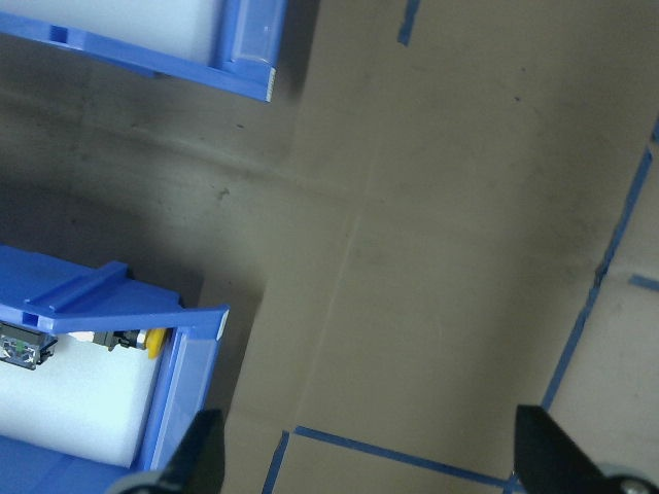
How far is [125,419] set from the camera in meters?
0.455

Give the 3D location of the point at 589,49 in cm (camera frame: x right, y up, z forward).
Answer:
(21.8, 16.8, 40.5)

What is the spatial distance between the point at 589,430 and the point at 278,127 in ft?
1.406

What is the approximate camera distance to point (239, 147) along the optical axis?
0.422 m

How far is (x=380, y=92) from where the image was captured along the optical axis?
1.351 ft

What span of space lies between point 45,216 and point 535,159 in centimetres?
44.7

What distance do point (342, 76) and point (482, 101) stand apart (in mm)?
123

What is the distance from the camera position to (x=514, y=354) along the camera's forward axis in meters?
0.463

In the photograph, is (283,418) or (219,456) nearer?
(219,456)

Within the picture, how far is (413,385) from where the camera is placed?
0.470 meters

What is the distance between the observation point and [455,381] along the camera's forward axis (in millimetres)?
469

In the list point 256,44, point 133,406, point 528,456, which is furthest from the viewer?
point 133,406

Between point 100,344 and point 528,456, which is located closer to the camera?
point 528,456

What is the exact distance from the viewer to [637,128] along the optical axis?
41.9 cm

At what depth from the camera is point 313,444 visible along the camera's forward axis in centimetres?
48.4

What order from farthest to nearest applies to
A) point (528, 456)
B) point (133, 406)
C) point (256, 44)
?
point (133, 406) → point (256, 44) → point (528, 456)

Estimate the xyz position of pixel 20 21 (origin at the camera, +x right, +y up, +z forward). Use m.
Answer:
(-0.186, 0.133, 0.280)

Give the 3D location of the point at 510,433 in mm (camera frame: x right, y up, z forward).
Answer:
(179, -190, 481)

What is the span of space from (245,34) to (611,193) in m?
0.344

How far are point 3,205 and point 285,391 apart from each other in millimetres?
314

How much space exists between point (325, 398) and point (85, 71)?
0.371 m

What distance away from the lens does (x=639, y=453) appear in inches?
19.13
